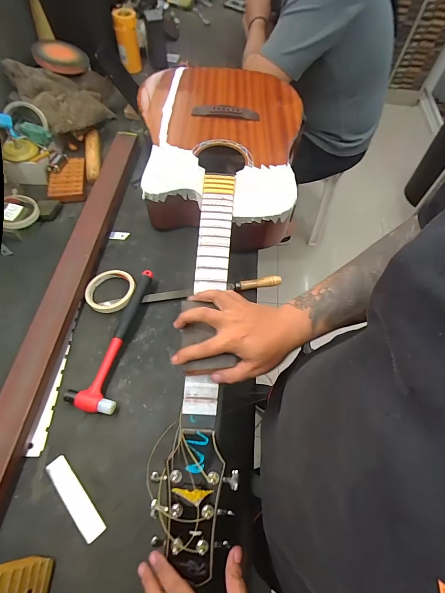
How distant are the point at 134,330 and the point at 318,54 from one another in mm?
925

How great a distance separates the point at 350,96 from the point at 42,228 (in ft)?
3.40

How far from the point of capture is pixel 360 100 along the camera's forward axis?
1.06 m

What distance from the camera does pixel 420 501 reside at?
0.13 metres

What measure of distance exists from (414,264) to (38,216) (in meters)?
0.69

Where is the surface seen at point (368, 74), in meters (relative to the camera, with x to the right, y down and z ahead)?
(0.473, -0.715, 1.006)

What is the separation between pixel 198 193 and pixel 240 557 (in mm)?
560

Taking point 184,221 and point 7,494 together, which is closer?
point 7,494

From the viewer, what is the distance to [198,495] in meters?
0.36

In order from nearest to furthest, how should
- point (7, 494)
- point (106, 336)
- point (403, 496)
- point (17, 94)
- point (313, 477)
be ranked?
point (403, 496) < point (313, 477) < point (7, 494) < point (106, 336) < point (17, 94)

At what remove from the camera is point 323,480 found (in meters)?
0.20

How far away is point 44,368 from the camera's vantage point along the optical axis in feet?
1.67

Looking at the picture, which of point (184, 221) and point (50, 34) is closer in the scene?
point (184, 221)

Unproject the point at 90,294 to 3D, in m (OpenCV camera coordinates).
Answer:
(-0.244, -0.002, 0.570)

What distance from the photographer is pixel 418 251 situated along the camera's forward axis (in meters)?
0.19

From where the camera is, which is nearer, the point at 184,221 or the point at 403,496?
the point at 403,496

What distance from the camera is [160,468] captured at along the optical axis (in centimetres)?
42.2

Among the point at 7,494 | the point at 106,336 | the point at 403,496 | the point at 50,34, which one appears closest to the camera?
the point at 403,496

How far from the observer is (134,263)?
24.98 inches

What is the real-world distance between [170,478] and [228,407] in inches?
5.67

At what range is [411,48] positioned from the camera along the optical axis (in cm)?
209.3

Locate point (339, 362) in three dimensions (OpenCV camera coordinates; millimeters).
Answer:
(96, 54, 245)

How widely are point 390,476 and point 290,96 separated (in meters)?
0.95
